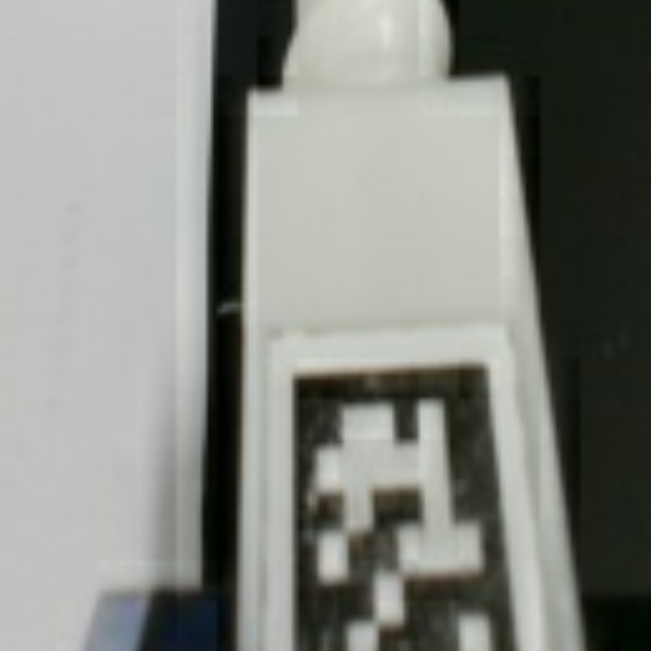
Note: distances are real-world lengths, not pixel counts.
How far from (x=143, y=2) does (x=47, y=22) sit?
1.8cm

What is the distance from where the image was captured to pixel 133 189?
0.133 meters

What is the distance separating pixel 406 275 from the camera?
0.077 metres

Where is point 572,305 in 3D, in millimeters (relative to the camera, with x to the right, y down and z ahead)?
(36, -2, 116)

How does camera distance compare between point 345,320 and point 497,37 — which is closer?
point 345,320

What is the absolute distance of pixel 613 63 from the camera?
5.13 inches

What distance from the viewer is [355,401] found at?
7.2cm

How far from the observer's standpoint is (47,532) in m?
0.114

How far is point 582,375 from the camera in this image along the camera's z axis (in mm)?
112

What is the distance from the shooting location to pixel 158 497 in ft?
0.371

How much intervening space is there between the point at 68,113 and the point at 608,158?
0.092 meters

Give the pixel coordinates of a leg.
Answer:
(391, 280)

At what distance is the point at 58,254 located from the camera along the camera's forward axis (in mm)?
131

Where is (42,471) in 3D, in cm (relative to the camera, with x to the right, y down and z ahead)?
(-4.1, 1.2, 11.7)

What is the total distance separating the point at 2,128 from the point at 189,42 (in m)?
0.034

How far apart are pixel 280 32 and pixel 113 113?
0.099ft

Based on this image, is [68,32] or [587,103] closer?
[587,103]

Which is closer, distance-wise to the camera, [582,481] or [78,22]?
[582,481]
